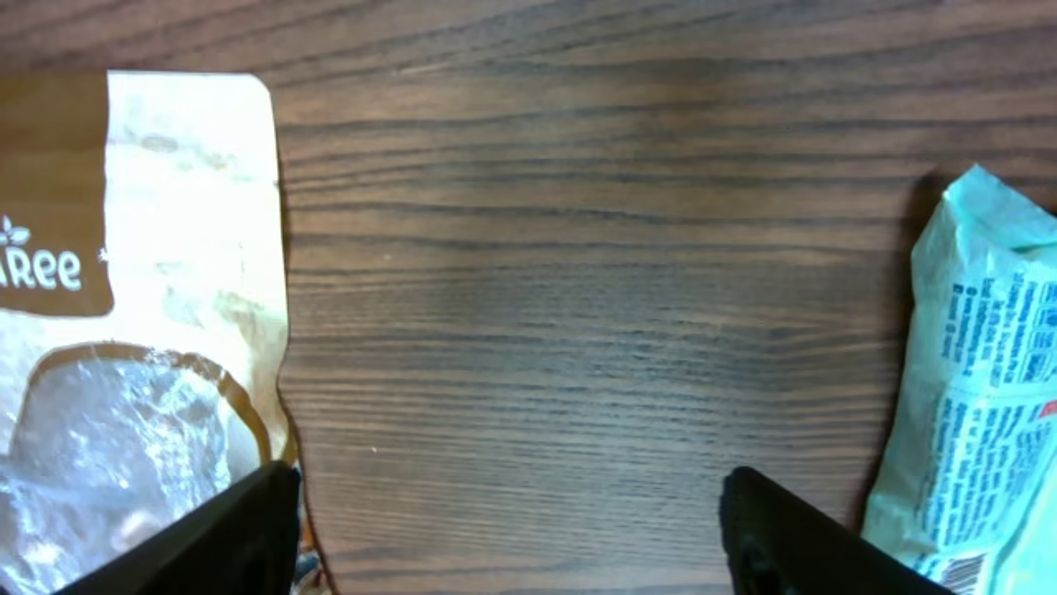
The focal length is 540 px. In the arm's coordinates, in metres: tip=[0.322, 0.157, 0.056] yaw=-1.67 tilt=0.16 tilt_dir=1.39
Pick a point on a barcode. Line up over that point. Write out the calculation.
Barcode: pixel (970, 567)
Spot straight below the gripper: (561, 329)
Error right in the picture ~ 0.115 m
Error up in the picture ~ -0.056 m
Picture right, in the arm's axes = (cos(yaw), sin(yaw)) = (cos(-1.67), sin(-1.67)) = (-0.099, -0.995)
Picture up, in the arm's axes = (-sin(yaw), cos(yaw)) = (0.995, -0.099)
Move = error right * picture right + error up * picture up = 0.115 * (-0.099, -0.995) + (-0.056) * (0.995, -0.099) = (-0.067, -0.109) m
New position = tip + move = (0.322, 0.157) + (-0.067, -0.109) = (0.255, 0.048) m
Distance to move = sqrt((-0.067)**2 + (-0.109)**2) = 0.128 m
Lined up before moving (within 0.02 m)? 0.128 >= 0.02, so no
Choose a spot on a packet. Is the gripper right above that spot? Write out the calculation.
Packet: pixel (144, 283)
Spot straight below the gripper: (561, 329)
Error right in the picture ~ -0.137 m
Error up in the picture ~ 0.003 m
Picture right, in the arm's axes = (cos(yaw), sin(yaw)) = (cos(-1.67), sin(-1.67)) = (-0.099, -0.995)
Picture up, in the arm's axes = (-sin(yaw), cos(yaw)) = (0.995, -0.099)
Move = error right * picture right + error up * picture up = -0.137 * (-0.099, -0.995) + 0.003 * (0.995, -0.099) = (0.017, 0.136) m
New position = tip + move = (0.322, 0.157) + (0.017, 0.136) = (0.339, 0.293) m
Distance to move = sqrt(0.017**2 + 0.136**2) = 0.137 m
Lined up (within 0.02 m)? 0.137 >= 0.02, so no
